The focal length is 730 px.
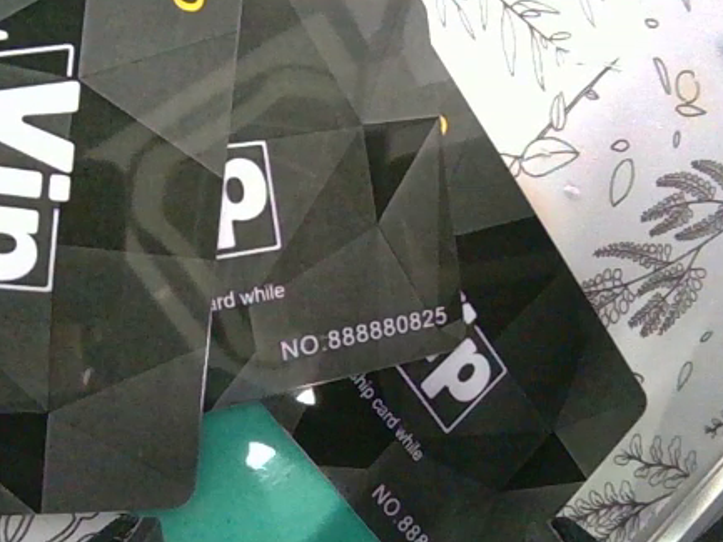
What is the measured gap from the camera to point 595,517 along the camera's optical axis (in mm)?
133

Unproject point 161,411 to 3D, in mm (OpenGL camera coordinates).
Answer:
(-27, -19, -94)

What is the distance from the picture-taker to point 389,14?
0.107 metres

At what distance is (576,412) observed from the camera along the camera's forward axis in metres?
0.128

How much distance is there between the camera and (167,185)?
3.66 inches

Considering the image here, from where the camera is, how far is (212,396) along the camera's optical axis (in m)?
0.097

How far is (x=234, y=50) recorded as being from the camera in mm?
96

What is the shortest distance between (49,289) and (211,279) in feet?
0.067

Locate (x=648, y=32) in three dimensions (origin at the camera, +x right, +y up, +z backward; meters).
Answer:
(0.050, 0.042, -0.130)

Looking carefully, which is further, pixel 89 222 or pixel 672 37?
pixel 672 37

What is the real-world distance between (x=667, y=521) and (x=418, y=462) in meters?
0.061

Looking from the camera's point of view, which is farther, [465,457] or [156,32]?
[465,457]

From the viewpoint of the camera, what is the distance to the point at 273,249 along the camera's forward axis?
0.328ft

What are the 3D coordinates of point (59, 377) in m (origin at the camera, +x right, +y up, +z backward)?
(-0.038, -0.013, -0.088)

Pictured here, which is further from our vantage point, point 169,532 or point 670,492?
point 670,492

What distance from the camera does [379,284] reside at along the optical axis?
4.25 inches

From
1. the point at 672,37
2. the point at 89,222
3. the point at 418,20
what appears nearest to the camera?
the point at 89,222

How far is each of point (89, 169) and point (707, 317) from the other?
116 millimetres

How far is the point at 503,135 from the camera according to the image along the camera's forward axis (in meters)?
0.118

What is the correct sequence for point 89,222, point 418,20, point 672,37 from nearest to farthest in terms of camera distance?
point 89,222, point 418,20, point 672,37

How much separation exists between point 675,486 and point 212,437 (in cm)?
9.5

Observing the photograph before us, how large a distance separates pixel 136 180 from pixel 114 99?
10mm

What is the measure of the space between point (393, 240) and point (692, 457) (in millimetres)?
81
